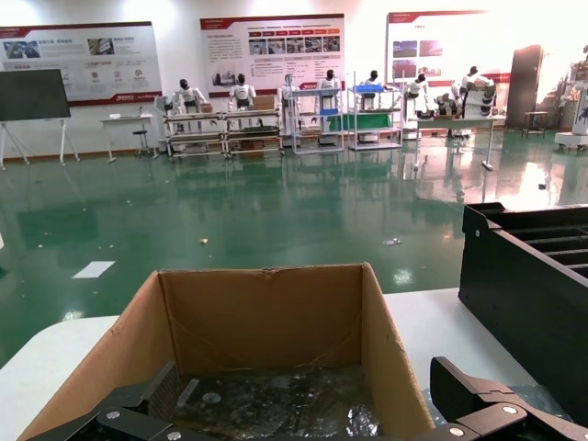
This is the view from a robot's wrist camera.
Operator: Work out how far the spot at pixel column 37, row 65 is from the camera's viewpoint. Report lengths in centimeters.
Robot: around 591 cm
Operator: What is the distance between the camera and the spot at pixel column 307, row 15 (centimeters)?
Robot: around 647 cm
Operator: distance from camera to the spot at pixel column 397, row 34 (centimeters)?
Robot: around 644 cm
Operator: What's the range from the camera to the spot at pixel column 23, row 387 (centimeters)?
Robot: around 45 cm
